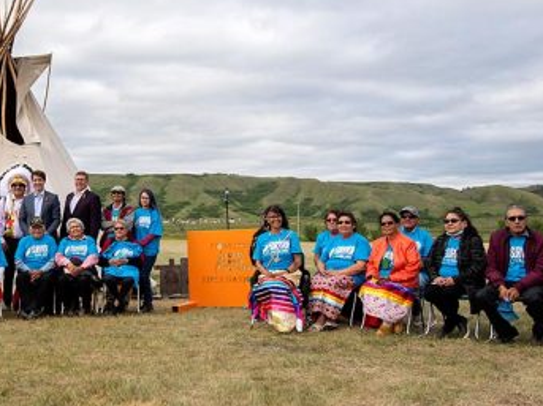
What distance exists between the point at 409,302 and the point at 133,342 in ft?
8.93

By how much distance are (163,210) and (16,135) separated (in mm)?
64616

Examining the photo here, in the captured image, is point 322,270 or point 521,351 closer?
point 521,351

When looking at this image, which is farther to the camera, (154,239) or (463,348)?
(154,239)

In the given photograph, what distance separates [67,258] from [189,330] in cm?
199

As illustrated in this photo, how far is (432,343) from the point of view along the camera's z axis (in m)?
7.42

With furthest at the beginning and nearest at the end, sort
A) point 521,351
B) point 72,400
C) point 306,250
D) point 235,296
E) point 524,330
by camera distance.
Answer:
point 306,250 → point 235,296 → point 524,330 → point 521,351 → point 72,400

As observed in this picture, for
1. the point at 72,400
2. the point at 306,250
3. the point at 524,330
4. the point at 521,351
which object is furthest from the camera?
the point at 306,250

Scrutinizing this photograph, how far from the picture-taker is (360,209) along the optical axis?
7880 cm

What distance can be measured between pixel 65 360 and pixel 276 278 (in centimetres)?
267

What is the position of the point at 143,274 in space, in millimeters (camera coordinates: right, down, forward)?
(-1566, 872, 9655)

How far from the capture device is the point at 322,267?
28.5 ft

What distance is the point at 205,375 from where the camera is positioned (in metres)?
5.69

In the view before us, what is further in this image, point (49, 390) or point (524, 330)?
point (524, 330)

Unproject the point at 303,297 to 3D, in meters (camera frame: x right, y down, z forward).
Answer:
(0.31, 0.97, 8.33)

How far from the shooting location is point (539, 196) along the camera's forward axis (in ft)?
271

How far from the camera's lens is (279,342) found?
7.30 meters

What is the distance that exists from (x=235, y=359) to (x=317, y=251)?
107 inches

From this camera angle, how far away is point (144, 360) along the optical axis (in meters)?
6.11

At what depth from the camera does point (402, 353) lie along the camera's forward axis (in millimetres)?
6841

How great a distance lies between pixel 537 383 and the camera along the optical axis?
18.9 ft

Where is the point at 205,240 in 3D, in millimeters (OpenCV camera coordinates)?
(-888, 505, 10575)

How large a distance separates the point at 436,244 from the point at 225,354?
2.71 m
